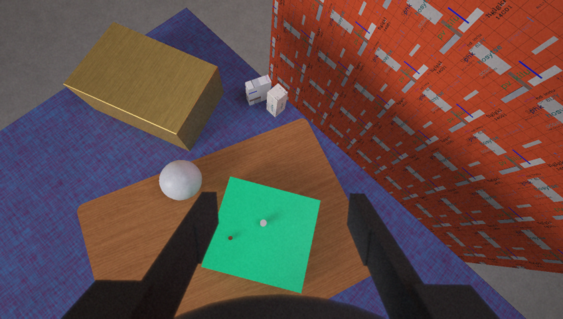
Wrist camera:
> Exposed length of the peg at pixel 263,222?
approx. 0.013 m
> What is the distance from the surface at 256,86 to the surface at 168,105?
approx. 0.152 m
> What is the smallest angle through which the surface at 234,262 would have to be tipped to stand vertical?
approx. 90°
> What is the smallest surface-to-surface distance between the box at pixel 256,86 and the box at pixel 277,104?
approx. 0.012 m
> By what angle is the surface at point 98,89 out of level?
approx. 0°
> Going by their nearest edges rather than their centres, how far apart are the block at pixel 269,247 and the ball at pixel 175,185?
approx. 0.045 m
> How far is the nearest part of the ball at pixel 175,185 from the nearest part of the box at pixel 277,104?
approx. 0.175 m
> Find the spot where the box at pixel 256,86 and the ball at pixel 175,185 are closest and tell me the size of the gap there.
approx. 0.159 m
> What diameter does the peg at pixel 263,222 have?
approx. 0.010 m
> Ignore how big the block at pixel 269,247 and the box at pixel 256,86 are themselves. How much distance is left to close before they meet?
approx. 0.158 m
